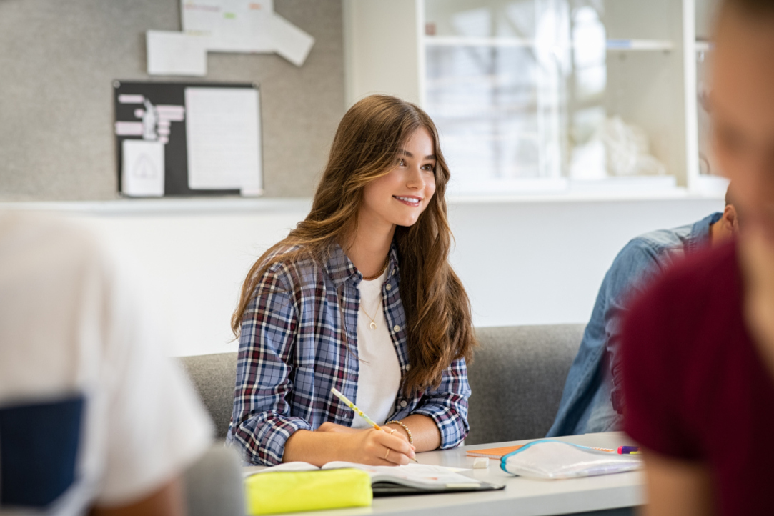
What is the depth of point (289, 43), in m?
4.442
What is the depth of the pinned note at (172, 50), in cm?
432.8
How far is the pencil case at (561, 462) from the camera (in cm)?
328.8
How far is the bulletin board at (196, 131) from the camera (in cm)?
433.0
